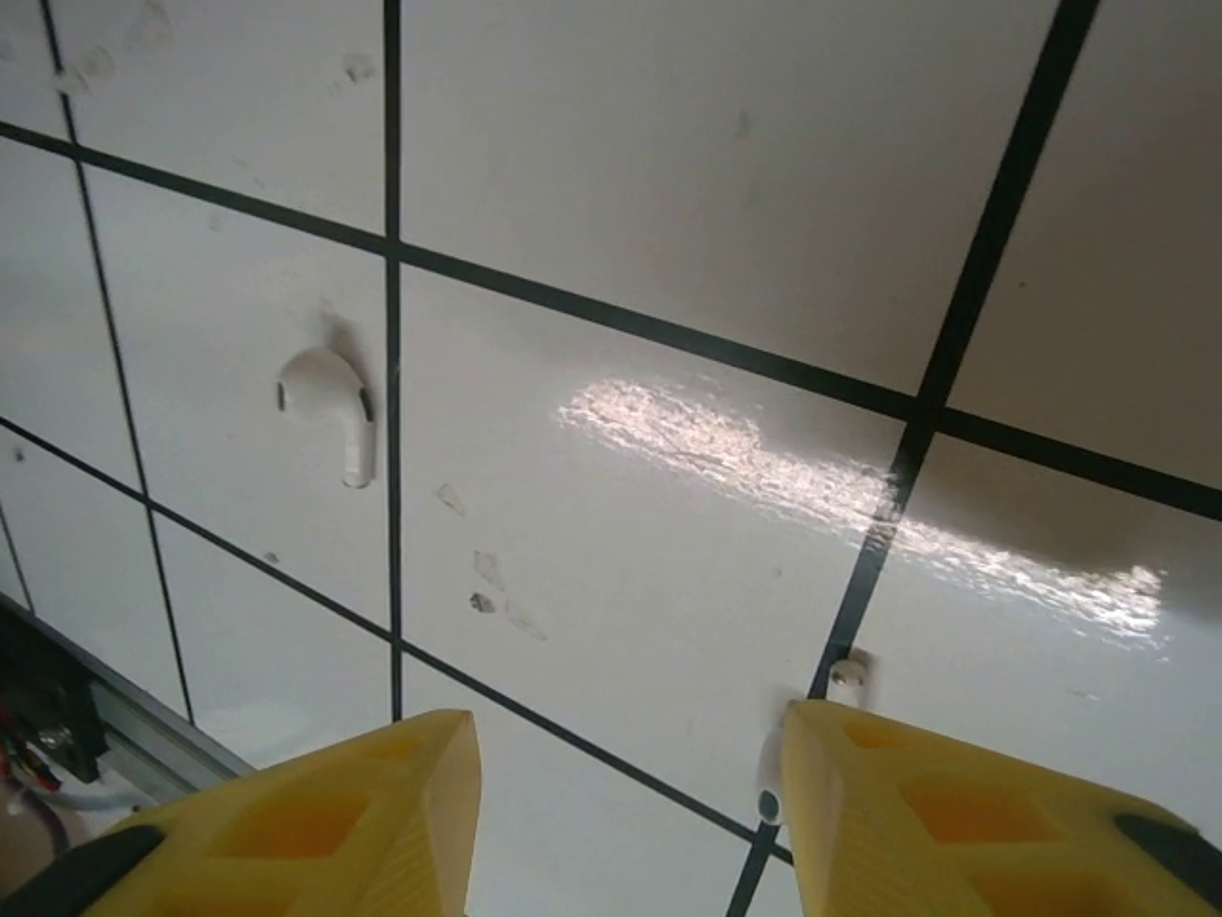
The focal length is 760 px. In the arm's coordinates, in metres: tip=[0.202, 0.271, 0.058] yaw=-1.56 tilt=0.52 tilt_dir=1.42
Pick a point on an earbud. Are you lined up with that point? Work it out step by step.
Earbud: pixel (319, 386)
Spot straight below the gripper: (759, 572)
Error right in the image ≈ -0.093 m
Error up in the image ≈ 0.025 m
Image right, in the arm's axes = (cos(yaw), sin(yaw)) = (cos(-1.56), sin(-1.56)) = (0.011, -1.000)
Image up, in the arm's axes = (-sin(yaw), cos(yaw)) = (1.000, 0.011)
Move = error right × image right + error up × image up = -0.093 × (0.011, -1.000) + 0.025 × (1.000, 0.011) = (0.024, 0.093) m
Goal = tip + move = (0.202, 0.271) + (0.024, 0.093) = (0.226, 0.364) m
Distance to move = √(0.024² + 0.093²) = 0.096 m
Lined up (within 0.02 m)? 0.096 ≥ 0.02, so no
